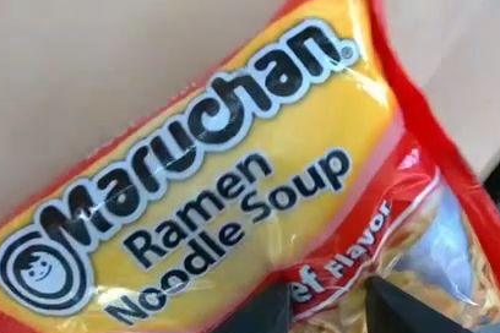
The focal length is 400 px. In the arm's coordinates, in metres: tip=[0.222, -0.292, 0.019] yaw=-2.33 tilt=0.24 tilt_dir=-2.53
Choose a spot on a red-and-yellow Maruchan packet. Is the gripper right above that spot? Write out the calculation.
Red-and-yellow Maruchan packet: pixel (223, 208)
Spot straight below the gripper: (324, 292)
Error right in the image ≈ -0.025 m
Error up in the image ≈ 0.027 m
Image right, in the arm's axes = (cos(yaw), sin(yaw)) = (cos(-2.33), sin(-2.33)) = (-0.688, -0.725)
Image up, in the arm's axes = (-sin(yaw), cos(yaw)) = (0.725, -0.688)
Move = error right × image right + error up × image up = -0.025 × (-0.688, -0.725) + 0.027 × (0.725, -0.688) = (0.037, 0.000) m
New position = tip + move = (0.222, -0.292) + (0.037, 0.000) = (0.259, -0.292) m
Length of the move = √(0.037² + 0.000²) = 0.037 m
Lined up (within 0.02 m)? 0.037 ≥ 0.02, so no
